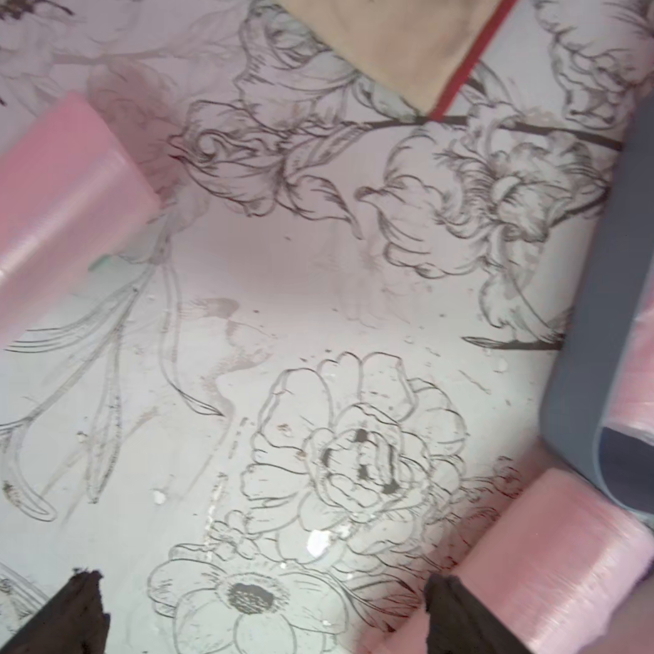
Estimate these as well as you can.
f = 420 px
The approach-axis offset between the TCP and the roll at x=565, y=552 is 6 centimetres.
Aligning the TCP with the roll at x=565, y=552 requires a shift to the right.
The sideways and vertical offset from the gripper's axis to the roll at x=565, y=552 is 12 centimetres to the right and 5 centimetres down.
